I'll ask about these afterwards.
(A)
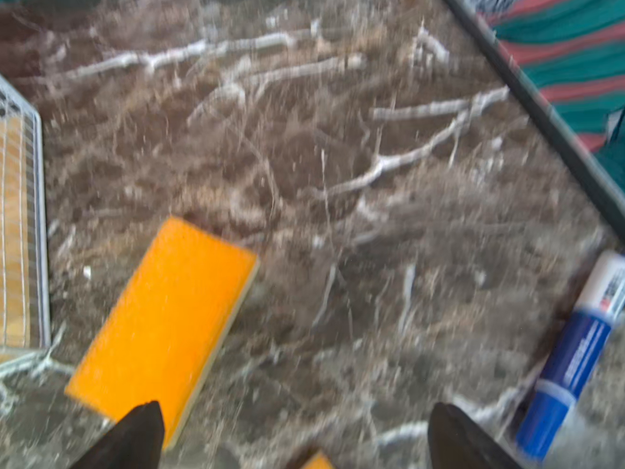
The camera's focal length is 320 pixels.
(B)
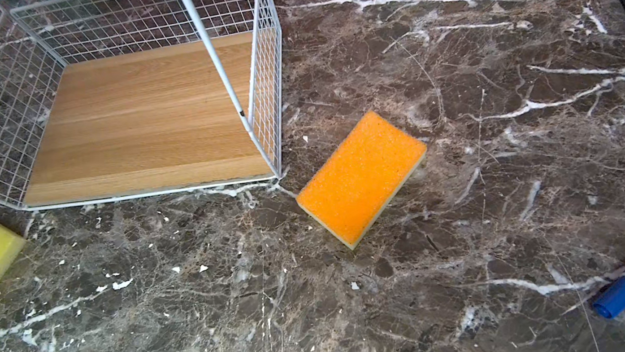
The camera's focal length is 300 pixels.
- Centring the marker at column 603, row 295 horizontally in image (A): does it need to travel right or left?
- left
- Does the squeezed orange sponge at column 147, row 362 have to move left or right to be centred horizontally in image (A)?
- right
